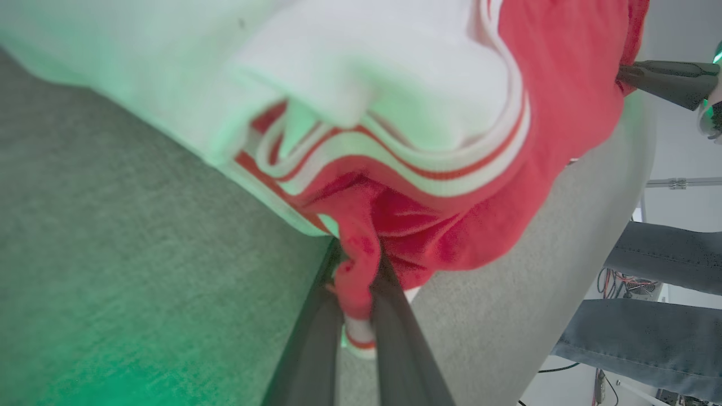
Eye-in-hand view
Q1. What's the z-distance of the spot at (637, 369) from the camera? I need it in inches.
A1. 19.4 in

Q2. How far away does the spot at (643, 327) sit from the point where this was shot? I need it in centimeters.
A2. 51.2 cm

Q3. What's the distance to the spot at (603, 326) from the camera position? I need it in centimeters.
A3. 55.5 cm

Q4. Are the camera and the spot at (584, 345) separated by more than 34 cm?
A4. Yep

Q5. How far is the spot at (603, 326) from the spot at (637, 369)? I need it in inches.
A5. 3.5 in

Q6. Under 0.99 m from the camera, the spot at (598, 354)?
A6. Yep

